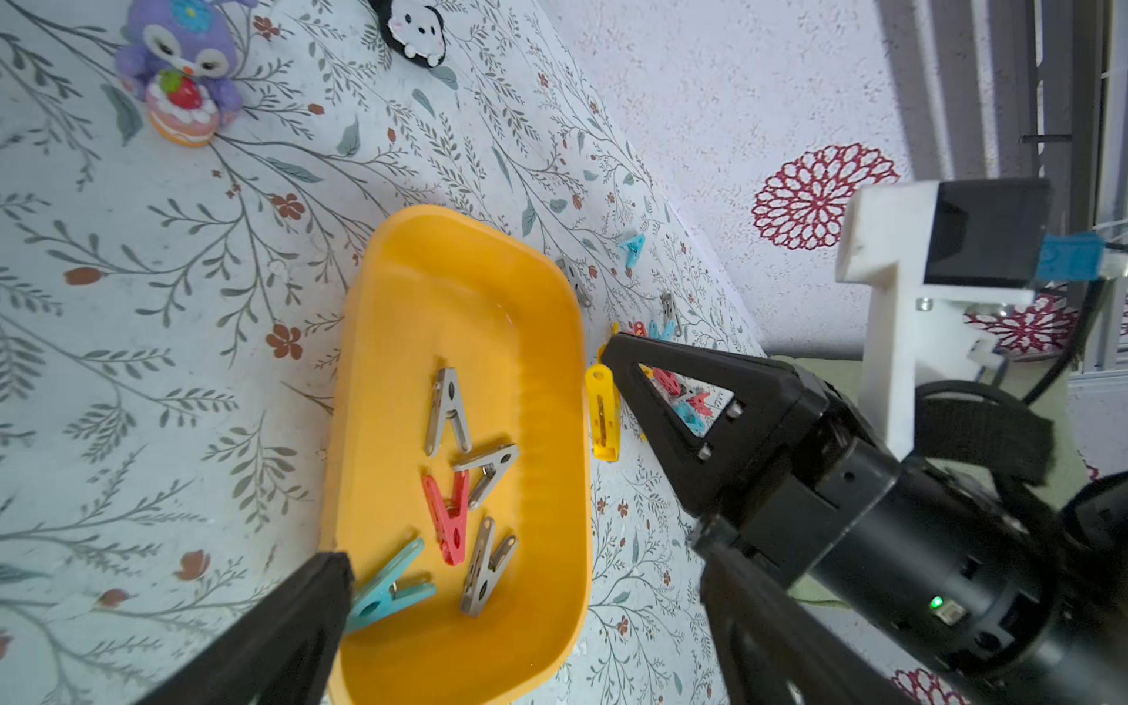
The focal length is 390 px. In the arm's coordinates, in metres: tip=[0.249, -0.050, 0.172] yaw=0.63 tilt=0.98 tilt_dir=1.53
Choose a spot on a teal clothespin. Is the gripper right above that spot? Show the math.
Teal clothespin: at (378, 600)
Spot straight below the gripper: (323, 506)
Gap right in the picture ≈ 0.029 m
Gap up in the picture ≈ -0.047 m
Picture right, in the arm's axes = (cos(yaw), sin(yaw)) = (cos(0.63), sin(0.63)) = (0.808, 0.589)
Picture up, in the arm's axes = (-sin(yaw), cos(yaw)) = (-0.589, 0.808)
Move = gap right * picture right + gap up * picture up = 0.029 * (0.808, 0.589) + (-0.047) * (-0.589, 0.808) = (0.051, -0.021) m
Goal = tip + move = (0.249, -0.050) + (0.051, -0.021) = (0.300, -0.071) m
Distance to move = sqrt(0.051^2 + (-0.021)^2) = 0.055 m
Lined up (within 0.02 m)? 0.055 >= 0.02, so no
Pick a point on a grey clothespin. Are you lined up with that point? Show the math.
Grey clothespin: at (448, 407)
Spot straight below the gripper: (323, 506)
Gap right in the picture ≈ 0.065 m
Gap up in the picture ≈ 0.053 m
Picture right, in the arm's axes = (cos(yaw), sin(yaw)) = (cos(0.63), sin(0.63)) = (0.808, 0.589)
Picture up, in the arm's axes = (-sin(yaw), cos(yaw)) = (-0.589, 0.808)
Move = gap right * picture right + gap up * picture up = 0.065 * (0.808, 0.589) + 0.053 * (-0.589, 0.808) = (0.021, 0.081) m
Goal = tip + move = (0.249, -0.050) + (0.021, 0.081) = (0.270, 0.031) m
Distance to move = sqrt(0.021^2 + 0.081^2) = 0.084 m
Lined up (within 0.02 m)? 0.084 >= 0.02, so no
